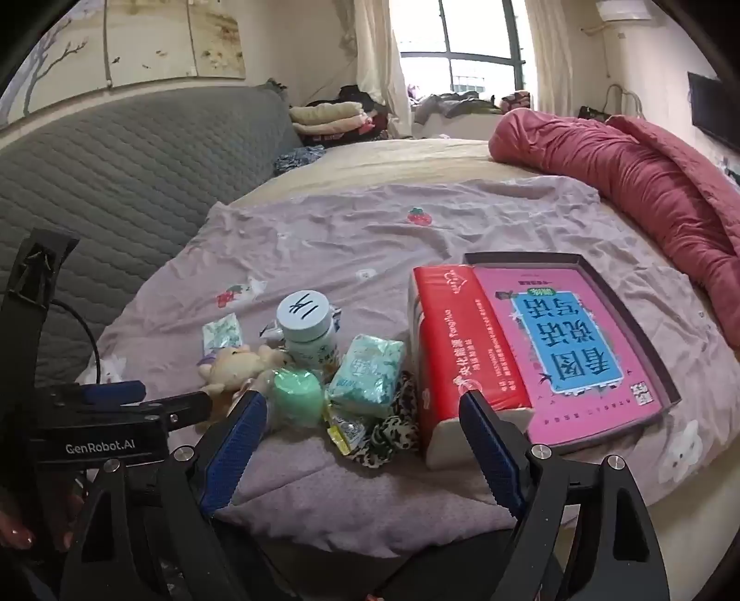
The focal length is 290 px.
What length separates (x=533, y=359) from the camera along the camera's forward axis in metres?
0.278

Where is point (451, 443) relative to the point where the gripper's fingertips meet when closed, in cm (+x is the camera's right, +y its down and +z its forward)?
(6.0, 5.3, 5.2)

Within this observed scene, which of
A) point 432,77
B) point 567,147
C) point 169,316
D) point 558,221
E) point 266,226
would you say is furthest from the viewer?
point 432,77

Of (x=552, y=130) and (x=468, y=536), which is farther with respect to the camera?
(x=552, y=130)

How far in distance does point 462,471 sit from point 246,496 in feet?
0.661

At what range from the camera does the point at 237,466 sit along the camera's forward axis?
8.2cm

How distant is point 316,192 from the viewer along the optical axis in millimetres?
849

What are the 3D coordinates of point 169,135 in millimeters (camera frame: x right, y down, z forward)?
(-655, -606, 642)

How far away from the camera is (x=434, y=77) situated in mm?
2468

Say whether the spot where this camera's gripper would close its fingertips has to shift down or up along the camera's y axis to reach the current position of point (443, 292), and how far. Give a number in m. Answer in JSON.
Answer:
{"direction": "up", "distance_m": 0.059}

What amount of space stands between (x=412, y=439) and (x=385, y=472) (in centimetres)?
4.6

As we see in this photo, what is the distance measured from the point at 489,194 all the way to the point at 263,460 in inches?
30.09

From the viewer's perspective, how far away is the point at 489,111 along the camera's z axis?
2.197 metres

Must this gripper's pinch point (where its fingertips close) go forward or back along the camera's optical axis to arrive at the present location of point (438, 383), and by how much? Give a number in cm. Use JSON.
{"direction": "forward", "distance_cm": 5.9}

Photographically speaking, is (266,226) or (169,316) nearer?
(169,316)

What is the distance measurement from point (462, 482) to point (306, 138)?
212.2 cm

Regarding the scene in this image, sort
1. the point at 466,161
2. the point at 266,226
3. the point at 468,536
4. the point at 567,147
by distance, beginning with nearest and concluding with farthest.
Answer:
the point at 468,536 < the point at 266,226 < the point at 567,147 < the point at 466,161

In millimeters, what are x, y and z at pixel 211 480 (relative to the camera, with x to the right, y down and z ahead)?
(-44, 47, 64)

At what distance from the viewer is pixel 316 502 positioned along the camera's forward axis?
0.212 meters

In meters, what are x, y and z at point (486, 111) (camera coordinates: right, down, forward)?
(1.257, -2.134, 2.204)

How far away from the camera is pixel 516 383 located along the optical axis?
6.93 inches

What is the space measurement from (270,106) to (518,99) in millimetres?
2474

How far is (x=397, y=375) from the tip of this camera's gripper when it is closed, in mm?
125

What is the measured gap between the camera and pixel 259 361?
26.2 centimetres

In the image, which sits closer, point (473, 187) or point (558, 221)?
point (558, 221)

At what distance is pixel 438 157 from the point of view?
3.607ft

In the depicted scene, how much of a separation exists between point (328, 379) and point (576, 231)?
596 mm
